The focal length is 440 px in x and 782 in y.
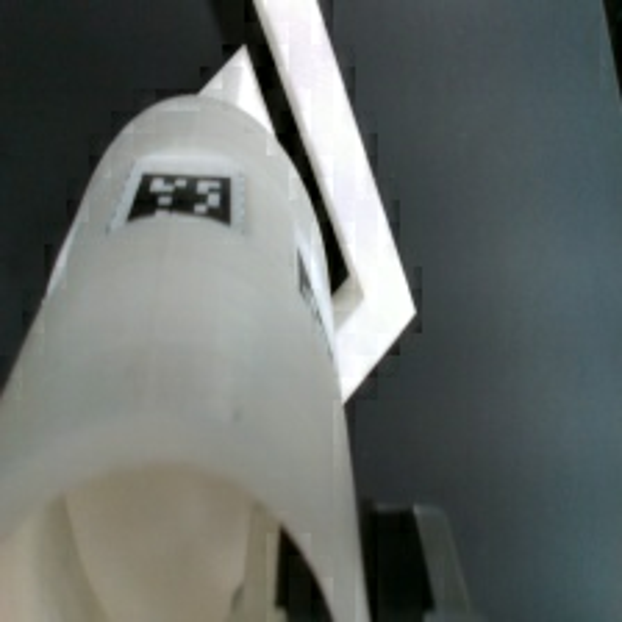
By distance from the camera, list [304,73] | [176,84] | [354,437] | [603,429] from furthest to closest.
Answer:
[603,429], [354,437], [176,84], [304,73]

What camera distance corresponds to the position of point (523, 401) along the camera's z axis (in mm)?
273

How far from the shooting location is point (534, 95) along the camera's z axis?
9.74 inches

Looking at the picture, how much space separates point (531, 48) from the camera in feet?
0.799

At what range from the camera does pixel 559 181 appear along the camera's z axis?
0.843 feet

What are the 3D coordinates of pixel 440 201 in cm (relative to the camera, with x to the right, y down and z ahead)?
(7.0, -3.3, 24.5)

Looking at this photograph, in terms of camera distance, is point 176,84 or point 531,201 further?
point 531,201

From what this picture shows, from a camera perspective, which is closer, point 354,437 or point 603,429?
point 354,437

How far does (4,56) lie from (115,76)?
0.157ft

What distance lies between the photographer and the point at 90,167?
0.691 ft

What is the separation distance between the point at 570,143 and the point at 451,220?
76 millimetres

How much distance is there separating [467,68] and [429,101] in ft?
0.078

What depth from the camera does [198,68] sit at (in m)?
0.214

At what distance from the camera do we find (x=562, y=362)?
0.274 m

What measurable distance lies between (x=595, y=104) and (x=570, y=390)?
0.099 metres

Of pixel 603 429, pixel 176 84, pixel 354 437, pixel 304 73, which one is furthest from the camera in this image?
pixel 603 429

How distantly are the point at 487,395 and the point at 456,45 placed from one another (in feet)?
0.384

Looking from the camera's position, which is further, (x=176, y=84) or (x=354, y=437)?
(x=354, y=437)

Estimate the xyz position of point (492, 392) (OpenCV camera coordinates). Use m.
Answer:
(0.108, 0.030, 0.268)

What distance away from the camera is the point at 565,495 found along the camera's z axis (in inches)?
11.36

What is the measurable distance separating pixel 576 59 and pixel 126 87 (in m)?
0.241

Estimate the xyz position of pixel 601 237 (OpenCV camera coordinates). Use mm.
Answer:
(173, -23, 267)

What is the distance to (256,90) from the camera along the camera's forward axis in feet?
0.686
